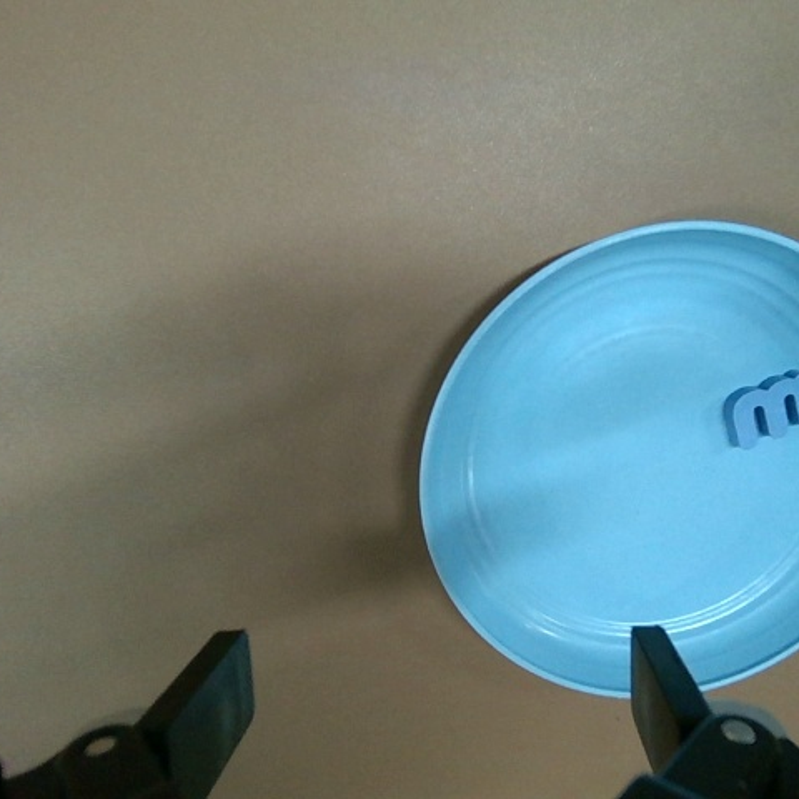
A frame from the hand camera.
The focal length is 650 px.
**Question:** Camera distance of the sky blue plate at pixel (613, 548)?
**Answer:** About 27.6 cm from the camera.

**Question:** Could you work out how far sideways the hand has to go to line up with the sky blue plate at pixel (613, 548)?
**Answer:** Roughly 6.7 cm to the right for the sky blue plate at pixel (613, 548).

